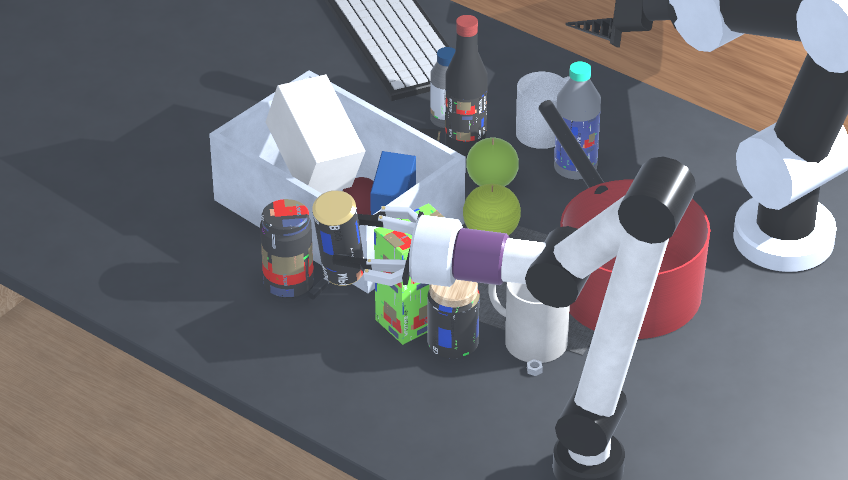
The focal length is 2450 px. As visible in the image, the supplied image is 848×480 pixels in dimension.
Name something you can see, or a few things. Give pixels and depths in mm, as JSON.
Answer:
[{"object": "can", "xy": [337, 235], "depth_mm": 2972}, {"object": "mug", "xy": [529, 111], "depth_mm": 3558}]

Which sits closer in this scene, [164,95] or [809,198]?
[809,198]

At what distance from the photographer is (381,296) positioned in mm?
3266

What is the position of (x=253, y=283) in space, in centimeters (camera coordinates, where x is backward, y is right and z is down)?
(-336.9, -23.4, 6.0)

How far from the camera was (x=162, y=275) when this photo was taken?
133.16 inches

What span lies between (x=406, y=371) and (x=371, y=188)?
314 mm

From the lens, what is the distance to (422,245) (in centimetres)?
296.1

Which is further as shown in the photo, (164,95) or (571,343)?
(164,95)

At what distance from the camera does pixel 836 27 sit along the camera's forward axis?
3068 millimetres

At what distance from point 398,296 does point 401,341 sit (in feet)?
0.251

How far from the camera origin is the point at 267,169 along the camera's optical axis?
11.056ft

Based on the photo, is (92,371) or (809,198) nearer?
(809,198)

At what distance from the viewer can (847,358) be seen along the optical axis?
10.672 ft

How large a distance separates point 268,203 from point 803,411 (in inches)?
31.23

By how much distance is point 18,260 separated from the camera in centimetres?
340.7

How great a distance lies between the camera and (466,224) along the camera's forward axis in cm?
341.6

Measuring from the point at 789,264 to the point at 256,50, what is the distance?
0.923m

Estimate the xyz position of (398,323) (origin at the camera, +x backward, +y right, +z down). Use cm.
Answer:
(-325.6, -3.4, 11.1)
